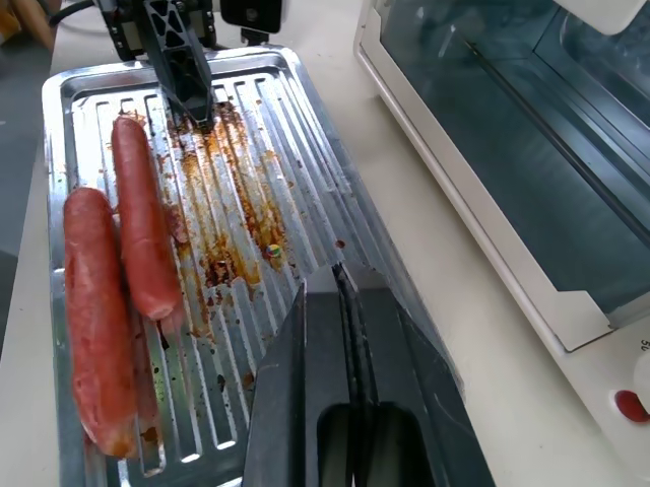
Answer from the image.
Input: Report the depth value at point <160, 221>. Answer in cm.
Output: 20.1 cm
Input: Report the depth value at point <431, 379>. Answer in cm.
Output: 6.2 cm
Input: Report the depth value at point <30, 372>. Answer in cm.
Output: 19.1 cm
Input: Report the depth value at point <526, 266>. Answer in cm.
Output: 20.8 cm
